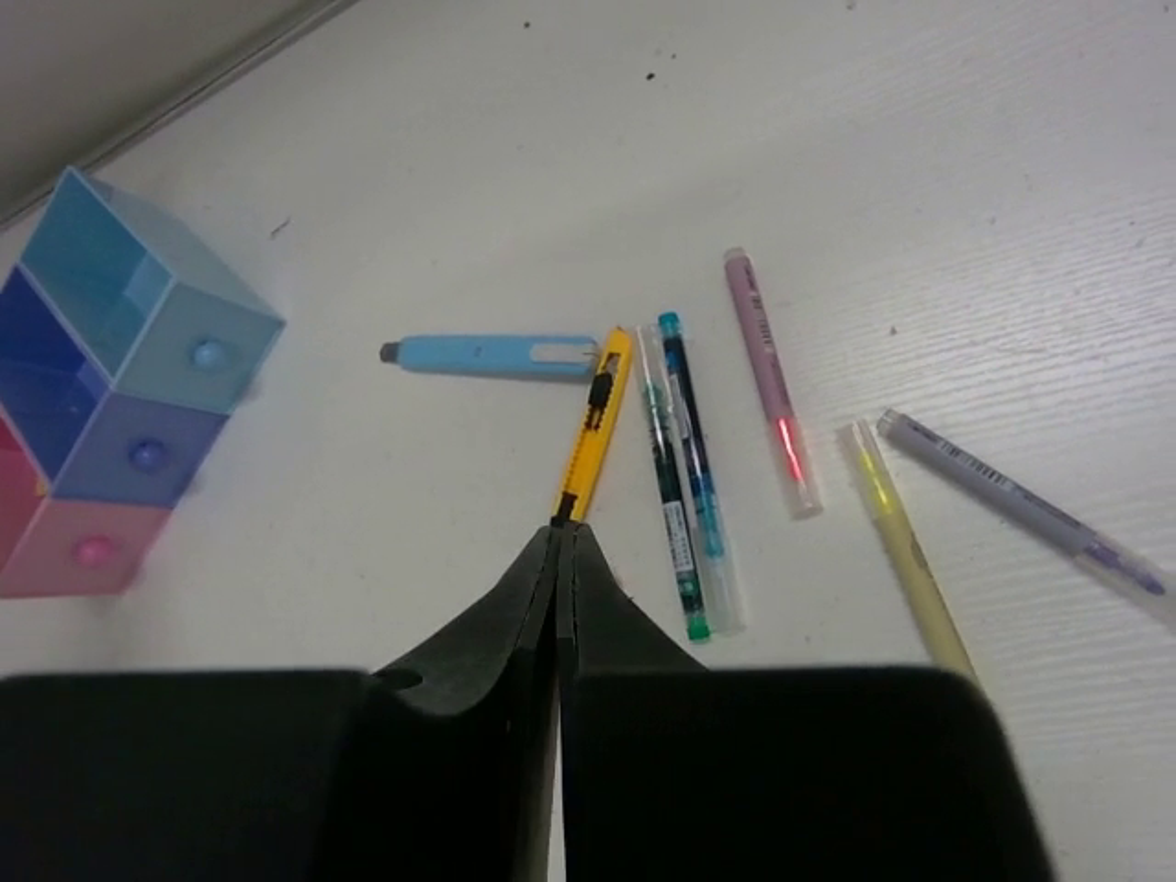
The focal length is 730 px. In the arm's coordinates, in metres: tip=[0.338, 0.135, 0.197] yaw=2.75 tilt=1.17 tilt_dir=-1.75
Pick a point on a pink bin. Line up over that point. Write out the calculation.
Pink bin: pixel (63, 546)
Spot straight below the gripper: (771, 583)
Gap right in the image ≈ -0.410 m
Gap up in the image ≈ 0.035 m
Image right, in the arm's axes = (cos(yaw), sin(yaw)) = (cos(2.75), sin(2.75)) = (-0.924, 0.382)
Image up, in the arm's axes = (-sin(yaw), cos(yaw)) = (-0.382, -0.924)
Move = gap right × image right + gap up × image up = -0.410 × (-0.924, 0.382) + 0.035 × (-0.382, -0.924) = (0.365, -0.189) m
Target = tip + move = (0.338, 0.135) + (0.365, -0.189) = (0.703, -0.054) m
Length of the move = √(0.365² + (-0.189)²) = 0.411 m
Lined up to begin with (within 0.02 m)? 0.411 ≥ 0.02, so no
